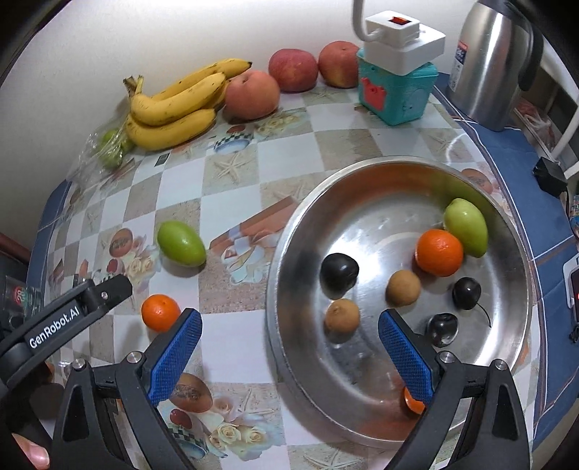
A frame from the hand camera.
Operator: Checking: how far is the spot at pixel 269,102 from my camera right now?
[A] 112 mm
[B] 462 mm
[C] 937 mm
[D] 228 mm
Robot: D
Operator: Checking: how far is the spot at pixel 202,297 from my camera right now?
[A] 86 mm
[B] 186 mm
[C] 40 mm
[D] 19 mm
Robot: B
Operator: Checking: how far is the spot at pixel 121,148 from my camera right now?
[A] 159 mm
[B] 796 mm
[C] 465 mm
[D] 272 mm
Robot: D
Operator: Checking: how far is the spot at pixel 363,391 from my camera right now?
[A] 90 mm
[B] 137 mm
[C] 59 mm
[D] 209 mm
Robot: B
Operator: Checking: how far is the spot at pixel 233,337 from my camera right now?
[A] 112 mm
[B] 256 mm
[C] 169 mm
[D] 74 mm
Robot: C
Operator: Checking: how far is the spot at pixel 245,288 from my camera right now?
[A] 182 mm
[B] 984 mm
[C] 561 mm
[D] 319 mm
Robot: A
